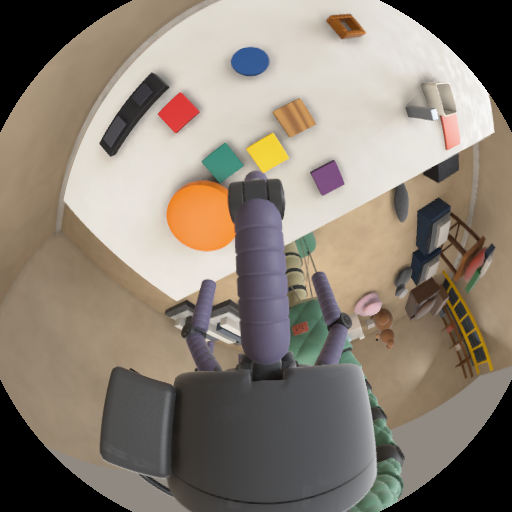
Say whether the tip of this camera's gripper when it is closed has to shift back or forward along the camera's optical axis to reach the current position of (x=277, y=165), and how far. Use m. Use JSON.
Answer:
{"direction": "forward", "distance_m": 0.145}

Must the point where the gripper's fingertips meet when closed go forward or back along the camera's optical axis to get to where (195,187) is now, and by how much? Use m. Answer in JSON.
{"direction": "forward", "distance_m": 0.138}

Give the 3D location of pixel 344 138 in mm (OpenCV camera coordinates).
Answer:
(163, -217, 234)

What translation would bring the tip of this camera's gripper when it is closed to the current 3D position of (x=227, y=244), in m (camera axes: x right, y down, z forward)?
(-0.064, -0.023, 0.223)

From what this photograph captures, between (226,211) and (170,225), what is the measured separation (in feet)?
0.41

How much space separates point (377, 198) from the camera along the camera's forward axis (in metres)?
1.22

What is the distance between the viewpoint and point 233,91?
186 mm

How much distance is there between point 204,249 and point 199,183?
14.4cm

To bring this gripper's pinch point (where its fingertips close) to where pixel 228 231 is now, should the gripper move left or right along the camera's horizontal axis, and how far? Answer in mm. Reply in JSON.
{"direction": "left", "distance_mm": 58}

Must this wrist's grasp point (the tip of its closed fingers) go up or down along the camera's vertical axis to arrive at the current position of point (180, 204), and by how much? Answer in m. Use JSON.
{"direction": "up", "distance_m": 0.095}

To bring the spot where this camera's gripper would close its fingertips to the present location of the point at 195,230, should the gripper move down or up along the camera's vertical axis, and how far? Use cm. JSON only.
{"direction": "up", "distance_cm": 5.0}

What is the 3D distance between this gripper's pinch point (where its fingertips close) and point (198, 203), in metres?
0.21

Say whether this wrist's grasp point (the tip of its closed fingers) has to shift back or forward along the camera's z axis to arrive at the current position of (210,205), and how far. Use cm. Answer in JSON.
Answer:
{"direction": "forward", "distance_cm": 15.9}

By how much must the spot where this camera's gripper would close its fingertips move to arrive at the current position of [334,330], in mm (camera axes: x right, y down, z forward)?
(50, 52, -31)

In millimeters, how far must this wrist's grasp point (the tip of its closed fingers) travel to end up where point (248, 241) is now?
91

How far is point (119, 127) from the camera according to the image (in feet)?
0.58

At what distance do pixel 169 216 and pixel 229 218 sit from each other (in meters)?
0.12

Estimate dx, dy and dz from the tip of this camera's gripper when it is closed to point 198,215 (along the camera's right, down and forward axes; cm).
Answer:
(-11.3, -7.5, 17.1)

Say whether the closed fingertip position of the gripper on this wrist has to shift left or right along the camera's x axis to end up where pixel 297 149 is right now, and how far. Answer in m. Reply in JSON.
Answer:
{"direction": "right", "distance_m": 0.069}

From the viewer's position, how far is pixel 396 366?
2.45 m
